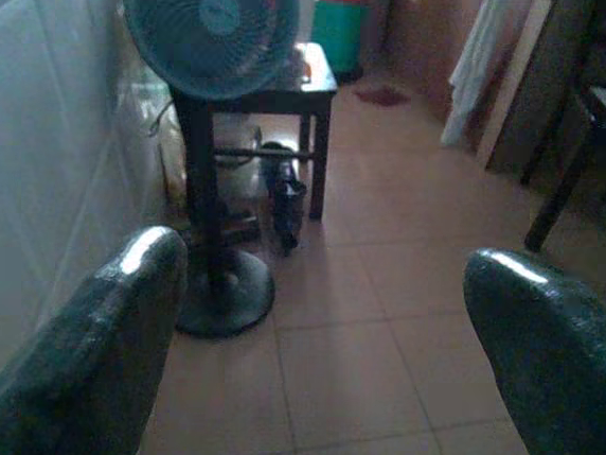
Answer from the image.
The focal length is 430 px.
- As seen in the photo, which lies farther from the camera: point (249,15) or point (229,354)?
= point (229,354)
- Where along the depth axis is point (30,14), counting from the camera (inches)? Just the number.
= 15.7
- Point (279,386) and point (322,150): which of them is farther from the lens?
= point (322,150)
